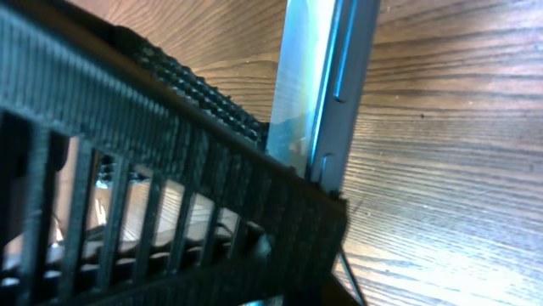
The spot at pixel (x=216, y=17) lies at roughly 28.6 centimeters from the camera.
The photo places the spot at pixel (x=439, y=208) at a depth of 18.1 centimeters.
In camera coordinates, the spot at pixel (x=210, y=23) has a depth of 29.4 centimeters.
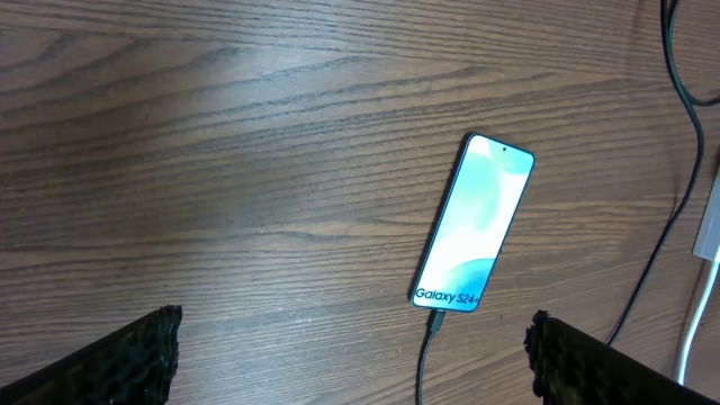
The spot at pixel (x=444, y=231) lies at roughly 31.1 centimeters from the camera.
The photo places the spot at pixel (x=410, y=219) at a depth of 30.5 centimeters.
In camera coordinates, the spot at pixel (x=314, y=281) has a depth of 29.0 centimeters.
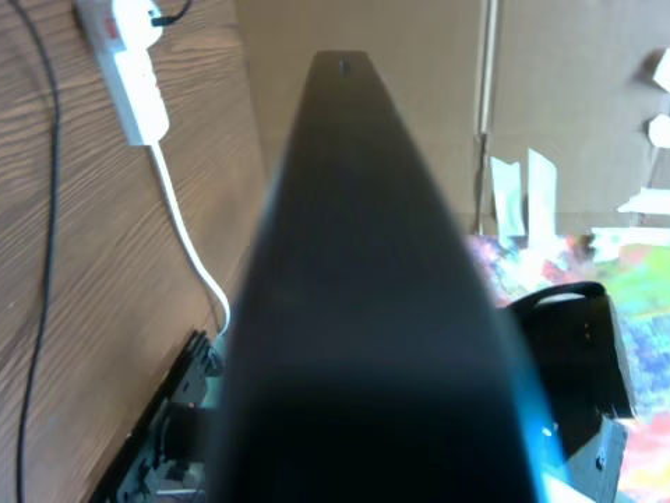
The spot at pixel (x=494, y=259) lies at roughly 98.6 centimeters from the camera.
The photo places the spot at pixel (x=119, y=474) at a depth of 49.2 centimeters.
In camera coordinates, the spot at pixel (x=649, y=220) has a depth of 87.8 centimeters.
